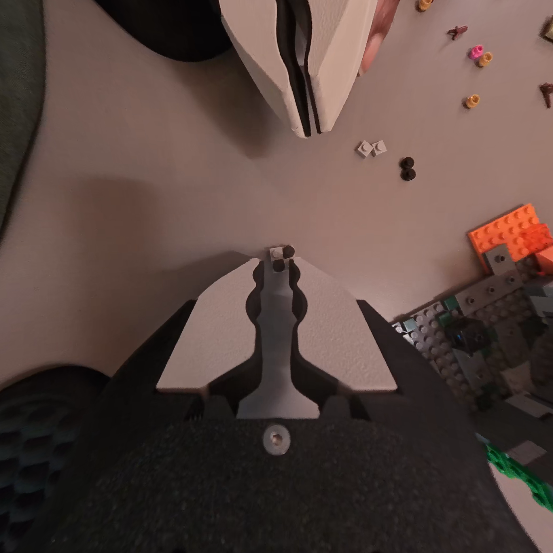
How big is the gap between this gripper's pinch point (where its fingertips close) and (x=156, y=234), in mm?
82

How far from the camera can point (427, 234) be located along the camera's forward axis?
16.3 centimetres

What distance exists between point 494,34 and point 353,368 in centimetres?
25.6

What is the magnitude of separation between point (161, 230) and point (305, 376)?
132 mm

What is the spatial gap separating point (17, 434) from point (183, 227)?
0.15 m

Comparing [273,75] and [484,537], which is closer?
[484,537]

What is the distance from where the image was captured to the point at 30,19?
0.14 meters

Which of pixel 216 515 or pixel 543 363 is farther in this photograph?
pixel 543 363

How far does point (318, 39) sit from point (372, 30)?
0.139ft

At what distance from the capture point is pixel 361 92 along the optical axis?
15.9 centimetres

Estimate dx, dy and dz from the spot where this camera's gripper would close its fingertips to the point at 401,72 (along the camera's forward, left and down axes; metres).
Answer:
(0.017, -0.086, -0.133)

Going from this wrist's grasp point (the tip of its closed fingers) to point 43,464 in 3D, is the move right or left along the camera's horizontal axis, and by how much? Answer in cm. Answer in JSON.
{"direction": "left", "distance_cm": 13.1}

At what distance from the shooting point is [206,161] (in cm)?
15.4

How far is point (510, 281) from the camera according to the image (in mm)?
158

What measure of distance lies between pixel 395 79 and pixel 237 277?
17.7cm

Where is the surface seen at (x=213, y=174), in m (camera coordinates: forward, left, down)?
(0.154, 0.042, -0.068)

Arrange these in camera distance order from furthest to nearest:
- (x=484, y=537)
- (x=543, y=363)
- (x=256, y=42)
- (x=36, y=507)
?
(x=543, y=363), (x=36, y=507), (x=256, y=42), (x=484, y=537)

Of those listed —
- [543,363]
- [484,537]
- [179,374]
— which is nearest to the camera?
[484,537]

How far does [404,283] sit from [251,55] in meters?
0.15

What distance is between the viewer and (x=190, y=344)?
7.6cm

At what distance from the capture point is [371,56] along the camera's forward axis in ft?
0.36

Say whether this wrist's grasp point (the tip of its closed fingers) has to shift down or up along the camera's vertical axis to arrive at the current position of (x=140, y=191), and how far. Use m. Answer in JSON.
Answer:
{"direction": "up", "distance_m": 0.047}

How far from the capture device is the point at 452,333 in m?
0.15

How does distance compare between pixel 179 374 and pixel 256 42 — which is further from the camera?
pixel 256 42

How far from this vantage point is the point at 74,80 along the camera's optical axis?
14.8cm

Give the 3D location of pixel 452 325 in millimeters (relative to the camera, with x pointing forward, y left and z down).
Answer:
(154, -117, 32)

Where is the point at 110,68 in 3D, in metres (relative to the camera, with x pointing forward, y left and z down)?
(0.150, 0.107, -0.134)
